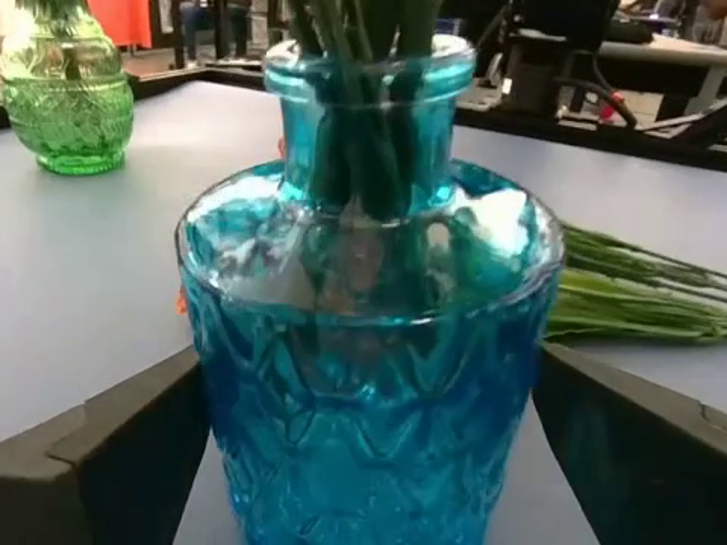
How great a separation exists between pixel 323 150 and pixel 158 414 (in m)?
0.049

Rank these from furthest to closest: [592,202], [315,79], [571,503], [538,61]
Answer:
[538,61], [592,202], [571,503], [315,79]

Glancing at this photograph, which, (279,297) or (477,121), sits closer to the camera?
(279,297)

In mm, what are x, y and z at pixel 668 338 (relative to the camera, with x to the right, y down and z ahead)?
(127, 28, 211)

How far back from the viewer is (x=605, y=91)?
1.558 feet

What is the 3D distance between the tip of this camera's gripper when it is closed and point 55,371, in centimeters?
11.7

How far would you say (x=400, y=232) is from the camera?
0.257 ft

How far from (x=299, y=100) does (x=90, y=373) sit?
133 millimetres

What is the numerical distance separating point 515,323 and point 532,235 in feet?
0.054

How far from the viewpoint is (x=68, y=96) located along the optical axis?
281 mm

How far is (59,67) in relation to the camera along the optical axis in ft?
0.903

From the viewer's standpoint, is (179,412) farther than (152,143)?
No

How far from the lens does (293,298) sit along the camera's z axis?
0.241 feet

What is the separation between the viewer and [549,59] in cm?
46.8

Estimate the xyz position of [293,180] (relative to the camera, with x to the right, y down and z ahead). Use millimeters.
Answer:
(-12, -15, 81)

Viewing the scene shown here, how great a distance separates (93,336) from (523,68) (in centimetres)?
44.4

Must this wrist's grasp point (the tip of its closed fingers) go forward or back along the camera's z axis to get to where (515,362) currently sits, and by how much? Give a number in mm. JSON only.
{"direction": "back", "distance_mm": 25}

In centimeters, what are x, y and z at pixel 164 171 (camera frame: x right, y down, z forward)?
(-13.4, -6.8, 32.2)

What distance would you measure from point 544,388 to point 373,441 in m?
0.042

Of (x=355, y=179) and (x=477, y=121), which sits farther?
(x=477, y=121)

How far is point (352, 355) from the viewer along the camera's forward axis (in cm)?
7.4

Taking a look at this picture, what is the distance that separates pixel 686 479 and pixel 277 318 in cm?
6.1

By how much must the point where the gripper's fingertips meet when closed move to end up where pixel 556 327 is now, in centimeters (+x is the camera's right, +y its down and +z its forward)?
(7.6, 0.3, 9.5)

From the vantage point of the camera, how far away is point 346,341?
0.073 metres

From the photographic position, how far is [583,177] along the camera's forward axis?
15.20 inches

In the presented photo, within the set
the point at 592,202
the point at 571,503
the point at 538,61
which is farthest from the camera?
the point at 538,61

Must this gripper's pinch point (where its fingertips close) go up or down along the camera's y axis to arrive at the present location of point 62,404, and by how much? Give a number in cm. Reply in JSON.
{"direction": "down", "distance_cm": 2.1}
